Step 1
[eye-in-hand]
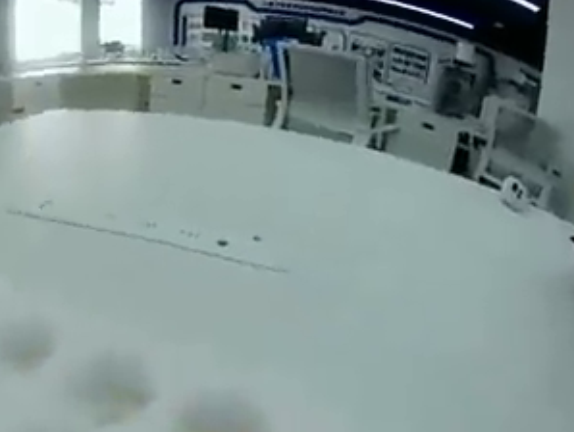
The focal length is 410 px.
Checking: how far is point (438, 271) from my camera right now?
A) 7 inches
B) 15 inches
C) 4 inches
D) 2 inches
B
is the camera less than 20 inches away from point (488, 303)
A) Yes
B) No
A
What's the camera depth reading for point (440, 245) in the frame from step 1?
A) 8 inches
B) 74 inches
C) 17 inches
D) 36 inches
C
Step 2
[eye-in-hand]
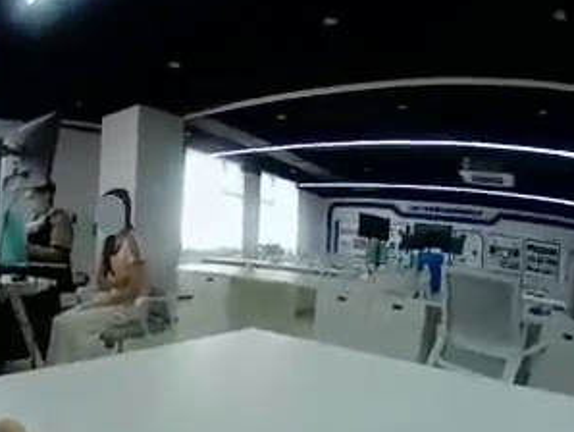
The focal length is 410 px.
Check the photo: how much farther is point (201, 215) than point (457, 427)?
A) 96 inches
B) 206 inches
B
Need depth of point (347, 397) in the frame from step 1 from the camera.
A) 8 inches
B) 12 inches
A
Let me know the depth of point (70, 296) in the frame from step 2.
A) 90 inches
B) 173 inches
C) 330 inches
A
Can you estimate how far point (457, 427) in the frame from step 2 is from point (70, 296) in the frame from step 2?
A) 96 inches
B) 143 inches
A
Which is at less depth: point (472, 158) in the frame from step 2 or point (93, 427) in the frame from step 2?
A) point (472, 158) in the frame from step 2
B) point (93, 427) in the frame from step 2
B
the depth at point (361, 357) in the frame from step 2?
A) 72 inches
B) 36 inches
B
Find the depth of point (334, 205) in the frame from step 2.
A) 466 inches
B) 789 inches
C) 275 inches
C
